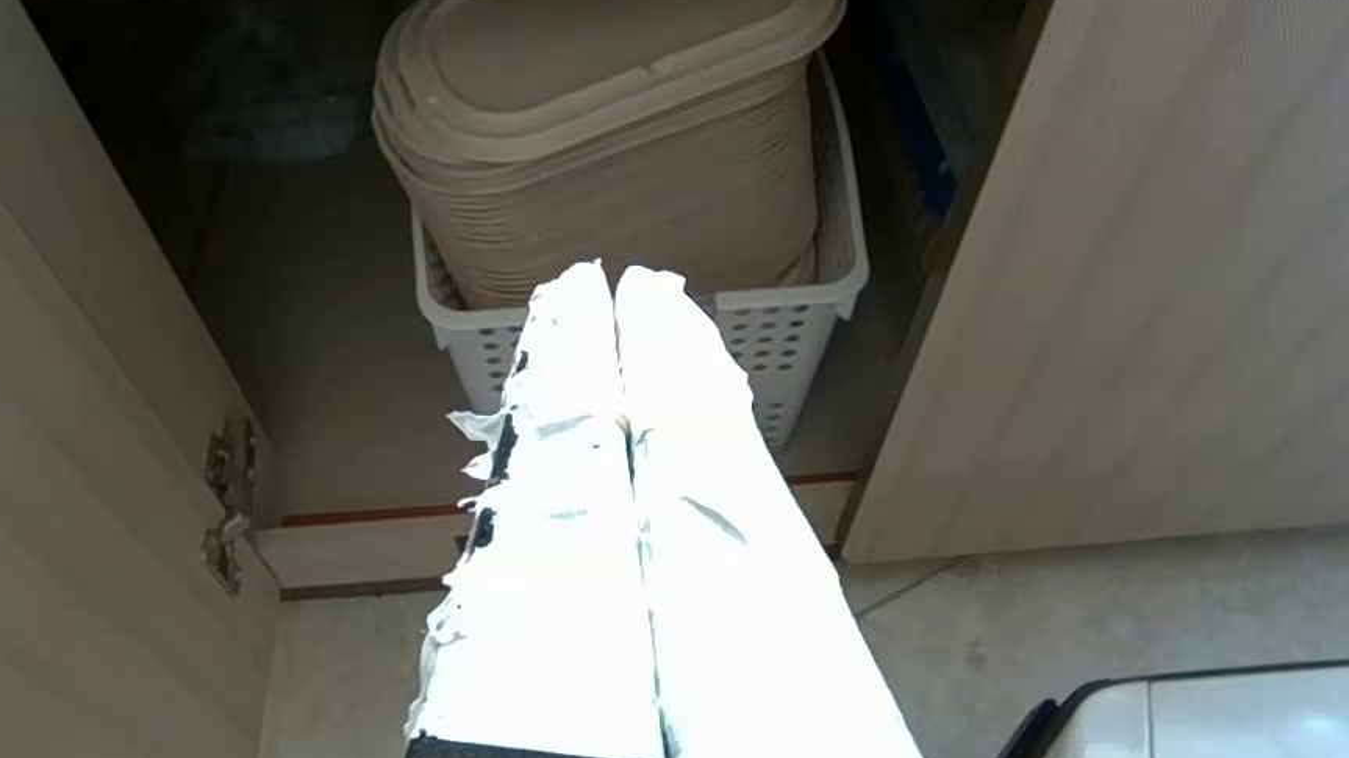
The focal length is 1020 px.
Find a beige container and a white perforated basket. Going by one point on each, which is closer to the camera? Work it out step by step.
Beige container: pixel (591, 97), depth ≈ 50.1 cm
White perforated basket: pixel (779, 319), depth ≈ 59.7 cm
Comparison: 50.1 < 59.7
Closer to the camera: beige container
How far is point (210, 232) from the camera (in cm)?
93.1
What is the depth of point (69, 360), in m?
0.477
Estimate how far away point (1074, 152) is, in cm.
39.5
